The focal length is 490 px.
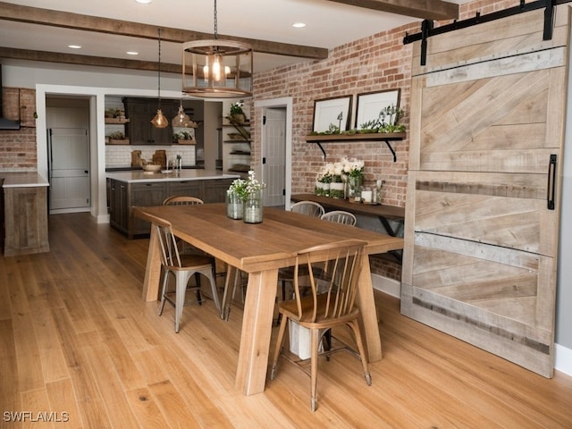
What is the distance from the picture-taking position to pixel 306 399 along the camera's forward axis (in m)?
2.79

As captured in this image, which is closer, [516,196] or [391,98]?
[516,196]

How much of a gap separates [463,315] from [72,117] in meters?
8.57

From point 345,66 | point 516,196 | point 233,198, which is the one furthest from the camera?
point 345,66

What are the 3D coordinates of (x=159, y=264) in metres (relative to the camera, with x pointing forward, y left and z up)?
(4.46, 1.15, -0.46)

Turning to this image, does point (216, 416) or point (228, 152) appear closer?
point (216, 416)

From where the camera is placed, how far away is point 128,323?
388 centimetres

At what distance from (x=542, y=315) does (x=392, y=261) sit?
160 cm

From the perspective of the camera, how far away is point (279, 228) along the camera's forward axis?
142 inches

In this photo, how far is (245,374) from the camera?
285 cm

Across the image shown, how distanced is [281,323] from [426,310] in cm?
156

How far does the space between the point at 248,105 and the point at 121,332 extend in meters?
6.52

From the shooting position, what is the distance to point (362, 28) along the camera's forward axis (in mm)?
5000

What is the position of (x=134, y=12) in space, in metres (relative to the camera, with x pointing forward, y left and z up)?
(4.57, 1.40, 1.88)

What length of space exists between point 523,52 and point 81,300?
4052 millimetres

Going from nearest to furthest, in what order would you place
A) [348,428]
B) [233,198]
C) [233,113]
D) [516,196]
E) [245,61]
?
[348,428], [516,196], [233,198], [245,61], [233,113]

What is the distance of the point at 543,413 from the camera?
106 inches

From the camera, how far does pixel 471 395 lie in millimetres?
2871

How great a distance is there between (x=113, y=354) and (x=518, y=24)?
3.50 m

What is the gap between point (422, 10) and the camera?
3826 mm

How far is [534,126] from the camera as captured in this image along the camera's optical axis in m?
3.19

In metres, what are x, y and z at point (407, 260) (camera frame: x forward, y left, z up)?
(4.15, -1.02, -0.39)

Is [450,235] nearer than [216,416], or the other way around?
[216,416]
